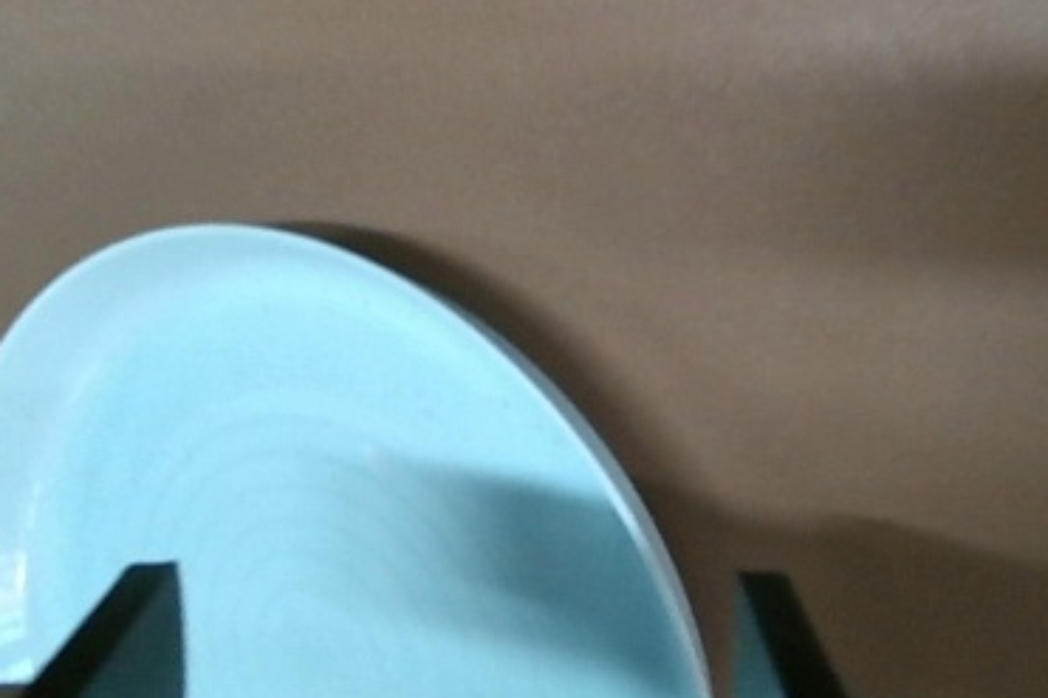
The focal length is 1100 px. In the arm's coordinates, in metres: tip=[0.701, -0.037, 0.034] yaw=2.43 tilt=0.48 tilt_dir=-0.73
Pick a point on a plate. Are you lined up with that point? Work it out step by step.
Plate: at (447, 668)
Where the gripper would land: (546, 544)
Offset right in the image ≈ -0.022 m
Offset up in the image ≈ -0.030 m
Image right, in the arm's axes = (cos(yaw), sin(yaw)) = (cos(2.43), sin(2.43)) = (-0.757, 0.653)
Image up, in the arm's axes = (-sin(yaw), cos(yaw)) = (-0.653, -0.757)
Move = offset right × image right + offset up × image up = -0.022 × (-0.757, 0.653) + (-0.030) × (-0.653, -0.757) = (0.036, 0.008) m
New position = tip + move = (0.701, -0.037) + (0.036, 0.008) = (0.737, -0.029) m
Distance to move = √(0.036² + 0.008²) = 0.037 m
Lined up (within 0.02 m)? 0.037 ≥ 0.02, so no
